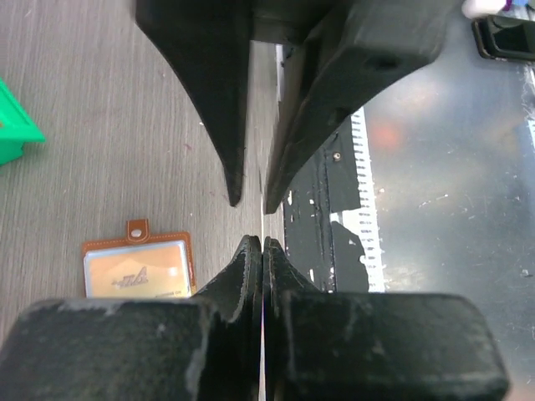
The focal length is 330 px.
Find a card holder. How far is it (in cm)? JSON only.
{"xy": [142, 265], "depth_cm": 32.4}
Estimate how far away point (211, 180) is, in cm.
37.6
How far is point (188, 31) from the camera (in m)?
0.067
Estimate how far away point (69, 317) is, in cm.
3.2
